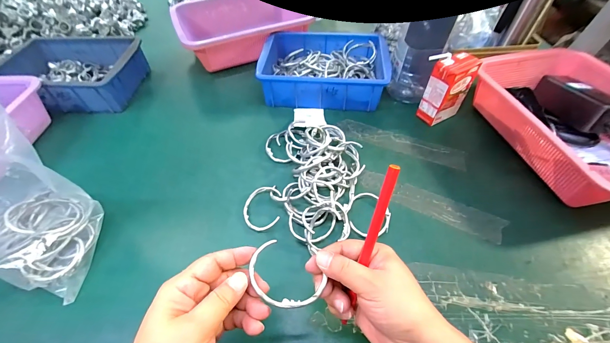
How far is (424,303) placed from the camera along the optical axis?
21.3 centimetres

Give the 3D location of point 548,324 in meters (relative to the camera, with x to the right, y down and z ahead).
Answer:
(0.270, 0.170, 0.288)

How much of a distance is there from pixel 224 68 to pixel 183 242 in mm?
403

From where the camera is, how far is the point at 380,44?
0.527 metres

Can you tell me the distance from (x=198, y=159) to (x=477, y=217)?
447mm

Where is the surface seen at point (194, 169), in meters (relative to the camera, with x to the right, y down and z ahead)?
(-0.186, -0.003, 0.440)

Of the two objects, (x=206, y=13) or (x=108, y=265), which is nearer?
(x=108, y=265)

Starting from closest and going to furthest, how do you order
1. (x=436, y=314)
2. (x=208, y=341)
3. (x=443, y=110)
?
1. (x=208, y=341)
2. (x=436, y=314)
3. (x=443, y=110)

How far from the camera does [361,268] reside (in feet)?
0.713

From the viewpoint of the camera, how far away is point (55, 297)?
1.027ft

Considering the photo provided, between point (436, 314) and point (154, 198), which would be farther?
point (154, 198)

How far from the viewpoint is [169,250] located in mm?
347

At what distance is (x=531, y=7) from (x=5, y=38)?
1.186 meters

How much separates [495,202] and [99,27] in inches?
37.44

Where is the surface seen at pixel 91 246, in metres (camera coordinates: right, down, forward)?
(-0.279, 0.098, 0.341)

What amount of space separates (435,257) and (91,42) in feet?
2.584

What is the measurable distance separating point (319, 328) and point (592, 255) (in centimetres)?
35.2

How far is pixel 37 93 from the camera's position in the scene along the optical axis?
46.7 centimetres

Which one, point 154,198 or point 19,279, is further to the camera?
point 154,198

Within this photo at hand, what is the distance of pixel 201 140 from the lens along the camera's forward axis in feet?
1.592

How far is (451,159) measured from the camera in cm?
43.1

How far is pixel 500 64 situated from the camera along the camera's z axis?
474 millimetres

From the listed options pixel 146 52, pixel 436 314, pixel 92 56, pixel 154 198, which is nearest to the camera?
pixel 436 314
